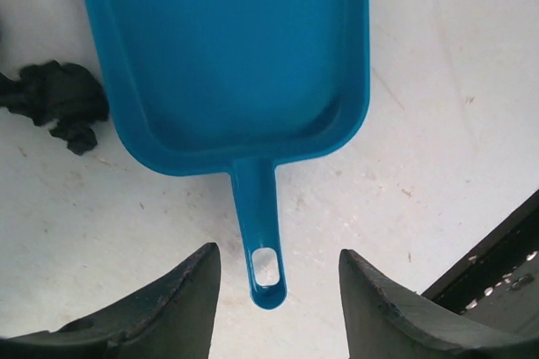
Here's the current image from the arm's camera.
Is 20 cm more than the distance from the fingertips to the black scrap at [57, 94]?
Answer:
Yes
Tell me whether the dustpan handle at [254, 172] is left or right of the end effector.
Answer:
It's left for the dustpan handle.
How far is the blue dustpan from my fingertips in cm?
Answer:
Distance is 9.5 cm.
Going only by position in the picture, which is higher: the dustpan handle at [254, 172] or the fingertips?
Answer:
In the picture, the dustpan handle at [254, 172] appears higher than the fingertips.
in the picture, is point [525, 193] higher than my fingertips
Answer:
Yes.
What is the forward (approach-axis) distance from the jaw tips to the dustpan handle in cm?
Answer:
5.4 cm from the fingertips.
